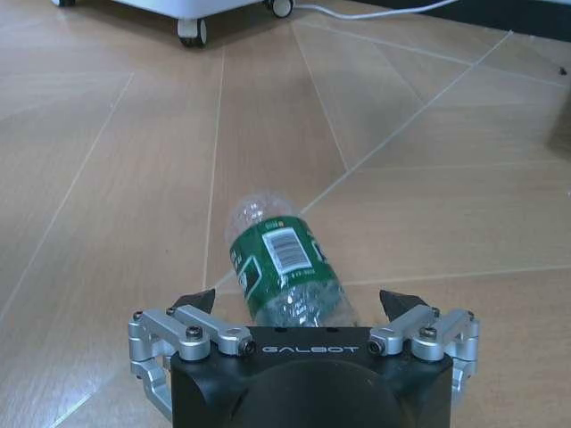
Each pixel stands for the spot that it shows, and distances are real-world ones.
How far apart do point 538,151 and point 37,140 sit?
0.58 m

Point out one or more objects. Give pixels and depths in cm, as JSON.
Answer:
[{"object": "bottle", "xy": [284, 268], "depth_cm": 20.2}]

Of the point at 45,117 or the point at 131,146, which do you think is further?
the point at 45,117

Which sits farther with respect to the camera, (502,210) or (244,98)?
(244,98)

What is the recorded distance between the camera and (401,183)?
357 millimetres

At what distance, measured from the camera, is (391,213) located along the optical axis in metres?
0.32

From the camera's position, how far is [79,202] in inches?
12.99

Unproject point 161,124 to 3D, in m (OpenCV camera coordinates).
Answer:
(-0.152, -0.116, 0.437)

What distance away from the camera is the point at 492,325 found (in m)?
0.24

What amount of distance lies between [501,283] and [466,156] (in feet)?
0.58

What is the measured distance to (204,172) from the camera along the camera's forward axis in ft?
1.20

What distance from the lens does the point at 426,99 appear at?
0.49 metres

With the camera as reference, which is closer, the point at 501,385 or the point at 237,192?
the point at 501,385

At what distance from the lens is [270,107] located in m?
0.47

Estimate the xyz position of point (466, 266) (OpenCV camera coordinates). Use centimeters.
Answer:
(14.9, 4.0, 28.0)

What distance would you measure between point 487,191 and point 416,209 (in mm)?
84

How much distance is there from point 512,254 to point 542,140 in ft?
0.70

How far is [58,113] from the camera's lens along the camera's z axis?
456 mm
